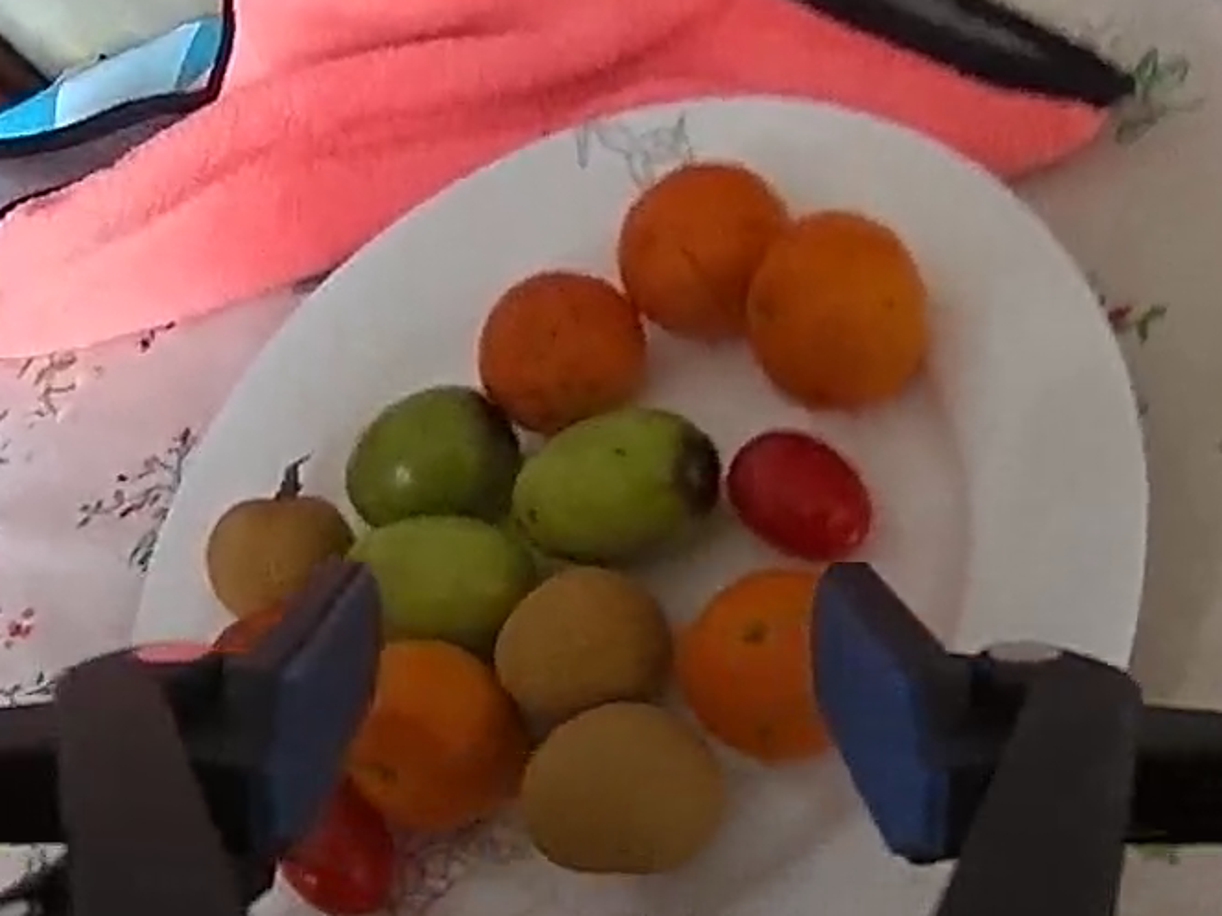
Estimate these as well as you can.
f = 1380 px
Jaw opening for the brown fruit in m? Round it.
Answer: 0.03 metres
the depth at the white plate in m? Round it.
Answer: 0.21 metres
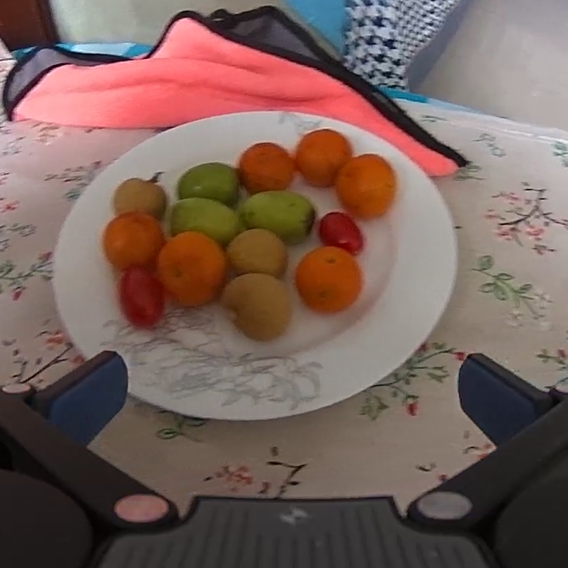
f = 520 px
Jaw opening for the orange in m? Round it.
Answer: 0.03 metres
the depth at the orange in m? Round it.
Answer: 0.22 metres
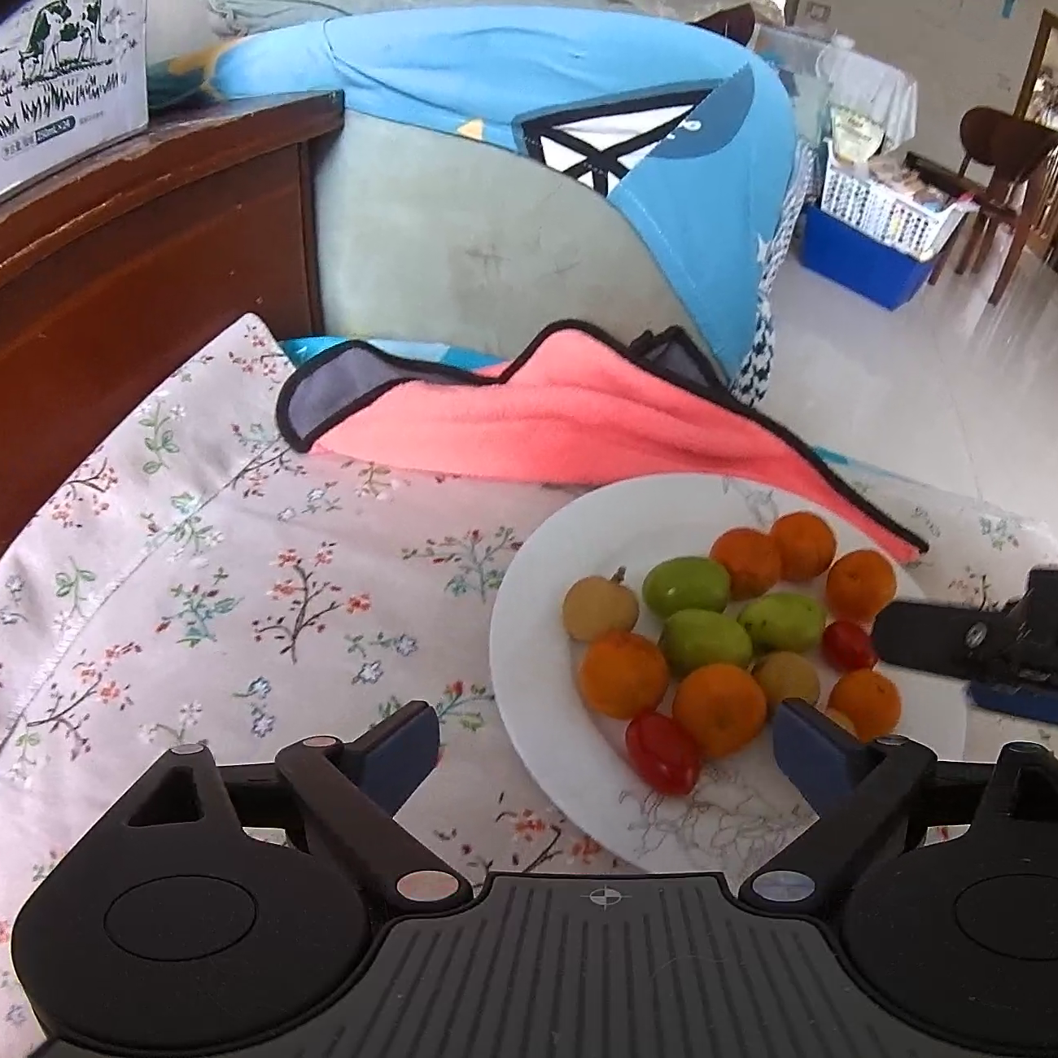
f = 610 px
Jaw opening for the red cherry tomato in m? Round it.
Answer: 0.03 metres
the depth at the red cherry tomato in m? Round it.
Answer: 0.19 metres
